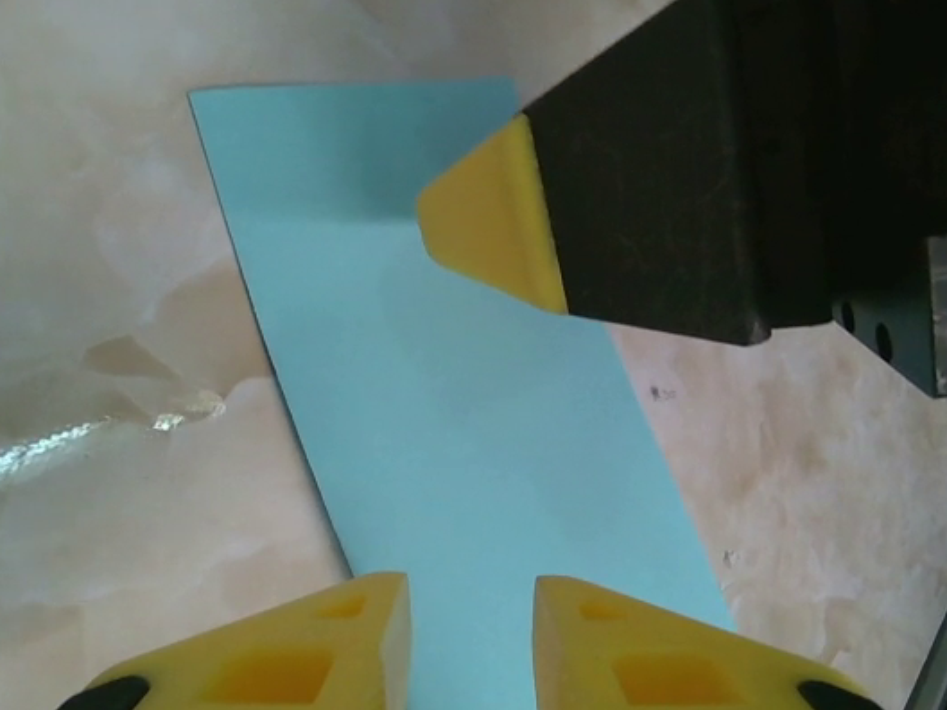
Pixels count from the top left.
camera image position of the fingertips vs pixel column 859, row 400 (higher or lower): lower
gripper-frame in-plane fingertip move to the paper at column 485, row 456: right 0.3 centimetres and down 3.7 centimetres
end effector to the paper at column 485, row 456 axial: 8.9 centimetres
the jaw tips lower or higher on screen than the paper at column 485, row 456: lower
